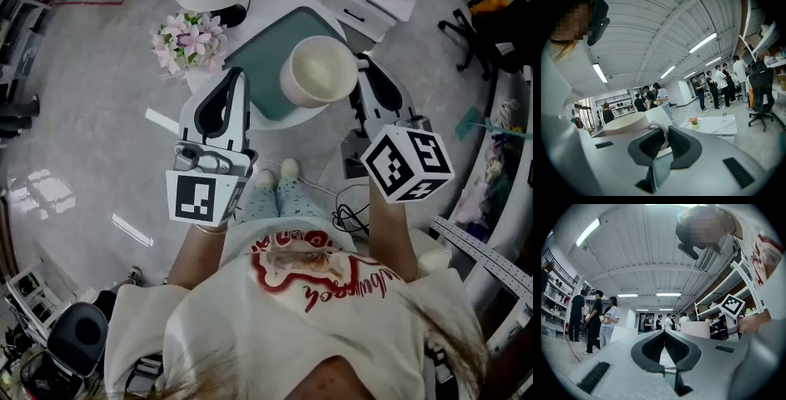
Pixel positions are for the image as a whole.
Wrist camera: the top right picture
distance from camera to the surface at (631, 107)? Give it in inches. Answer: 136.8 inches
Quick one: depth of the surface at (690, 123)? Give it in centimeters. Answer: 107.6 centimeters
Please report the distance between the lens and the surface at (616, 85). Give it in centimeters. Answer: 321.2 centimeters
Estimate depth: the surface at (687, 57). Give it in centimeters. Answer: 271.6 centimeters
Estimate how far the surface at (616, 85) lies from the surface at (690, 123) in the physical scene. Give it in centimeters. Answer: 456.0 centimeters
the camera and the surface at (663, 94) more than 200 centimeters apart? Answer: no
